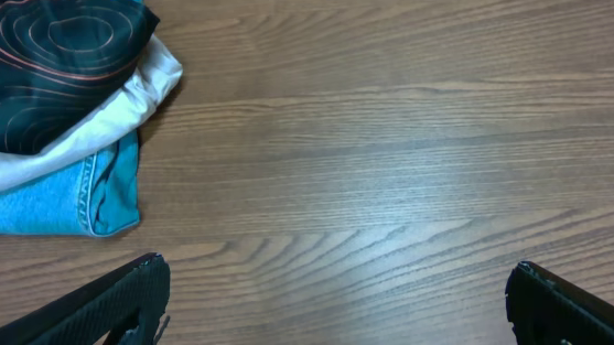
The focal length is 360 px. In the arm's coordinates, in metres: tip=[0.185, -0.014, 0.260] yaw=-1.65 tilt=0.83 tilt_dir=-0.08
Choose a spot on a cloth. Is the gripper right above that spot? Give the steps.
Cloth: at (78, 202)
Where the gripper would land: (338, 283)
Offset right in the picture: about -0.246 m
Offset up in the picture: about 0.069 m
Picture right, in the arm's axes = (cos(yaw), sin(yaw)) = (cos(-1.65), sin(-1.65)) = (-0.079, -0.997)
Picture up, in the arm's axes = (-sin(yaw), cos(yaw)) = (0.997, -0.079)
Move = offset right * picture right + offset up * picture up = -0.246 * (-0.079, -0.997) + 0.069 * (0.997, -0.079) = (0.088, 0.240) m
New position = tip + move = (0.185, -0.014) + (0.088, 0.240) = (0.273, 0.226) m
Length of the move = sqrt(0.088^2 + 0.240^2) = 0.256 m
Lined up (within 0.02 m)? 0.256 >= 0.02, so no
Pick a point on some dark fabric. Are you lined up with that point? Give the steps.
Dark fabric: at (68, 31)
Where the gripper would land: (338, 283)
Offset right in the picture: about -0.239 m
Offset up in the picture: about 0.203 m
Picture right, in the arm's axes = (cos(yaw), sin(yaw)) = (cos(-1.65), sin(-1.65)) = (-0.079, -0.997)
Picture up, in the arm's axes = (-sin(yaw), cos(yaw)) = (0.997, -0.079)
Move = offset right * picture right + offset up * picture up = -0.239 * (-0.079, -0.997) + 0.203 * (0.997, -0.079) = (0.221, 0.222) m
New position = tip + move = (0.185, -0.014) + (0.221, 0.222) = (0.406, 0.208) m
Length of the move = sqrt(0.221^2 + 0.222^2) = 0.313 m
Lined up (within 0.02 m)? 0.313 >= 0.02, so no
